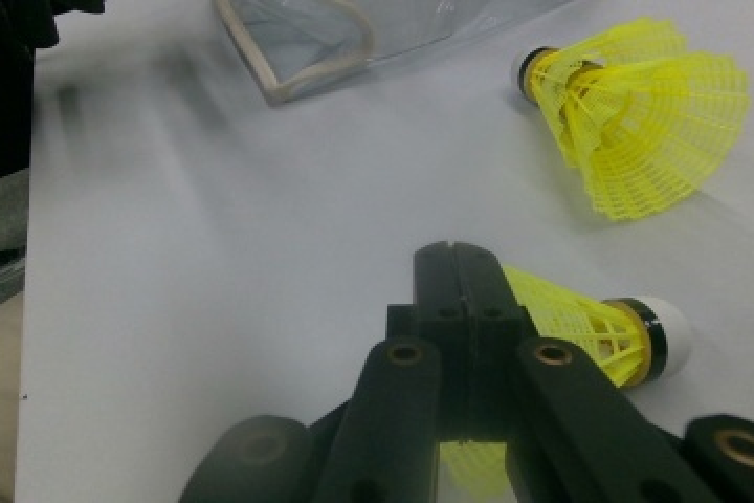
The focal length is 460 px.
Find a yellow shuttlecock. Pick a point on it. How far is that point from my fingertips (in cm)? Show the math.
Where the fingertips would meet: pixel (445, 277), depth ≈ 11.2 cm
Yellow shuttlecock: pixel (644, 101), depth ≈ 19.4 cm
Forward = object depth - fingertip depth = 19.4 - 11.2 = 8.2 cm
Right of the fingertips ≈ 9.1 cm
Down from the fingertips ≈ -7.0 cm
Distance = √(forward² + right² + down²) = √(8.2² + 9.1² + (-7.0)²) = 14.1 cm
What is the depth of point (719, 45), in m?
0.253
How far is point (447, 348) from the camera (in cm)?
8.1
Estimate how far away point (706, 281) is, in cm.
16.5
